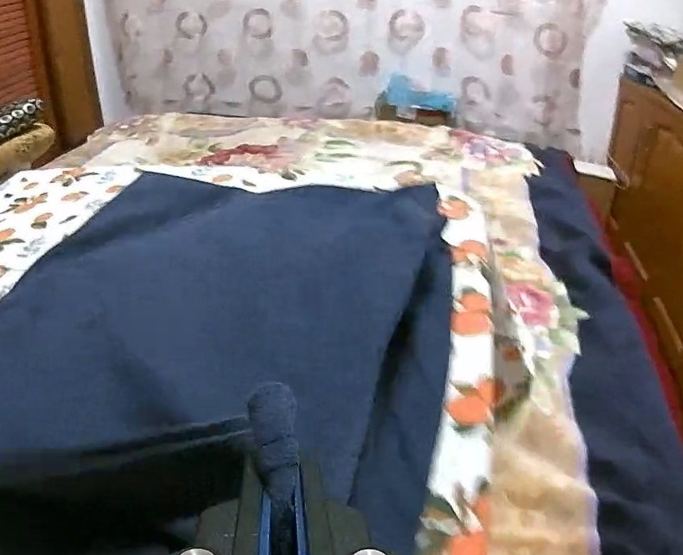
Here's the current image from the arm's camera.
Question: Need depth of the spot at pixel (555,273) from the camera.
Answer: The image puts the spot at pixel (555,273) at a depth of 78.0 centimetres.

Question: the depth at the spot at pixel (5,420)?
Answer: From the lens, the spot at pixel (5,420) is about 15.1 centimetres away.

Question: Which is the more distant of the spot at pixel (342,127) and the spot at pixel (337,172)?
Answer: Depth comparison of the spot at pixel (342,127) and the spot at pixel (337,172): the farther is the spot at pixel (342,127).

Question: What's the as-the-crow-flies distance from the spot at pixel (636,155) to the spot at pixel (555,273)?
Answer: In the real scene, the spot at pixel (636,155) and the spot at pixel (555,273) are separated by 127.0 centimetres, point to point.

